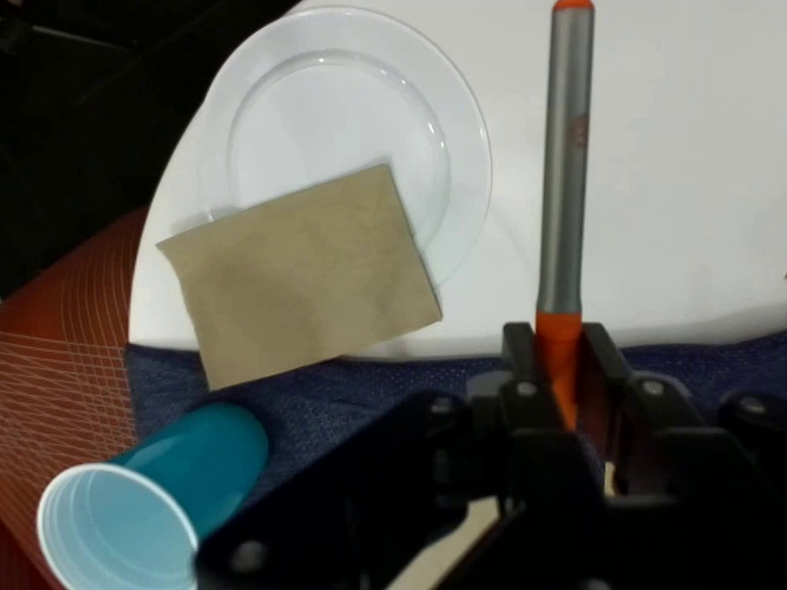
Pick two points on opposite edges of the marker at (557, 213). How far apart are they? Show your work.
Actual size ≈ 1.0 cm
Edge pixels: (542, 213), (584, 215)
Size in the image = √((584 - 542)² + (215 - 213)²) = 42 px
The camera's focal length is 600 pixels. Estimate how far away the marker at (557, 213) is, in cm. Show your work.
Depth = focal length · actual size / size in the image = 600 · 1.0 / 42 = 14.3 cm
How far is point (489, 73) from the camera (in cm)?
33.0
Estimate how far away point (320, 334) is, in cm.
38.0
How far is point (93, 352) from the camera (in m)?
0.750
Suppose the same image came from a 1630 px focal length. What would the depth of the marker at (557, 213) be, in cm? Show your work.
Depth = focal length · actual size / size in the image = 1630 · 1.0 / 42 = 38.8 cm
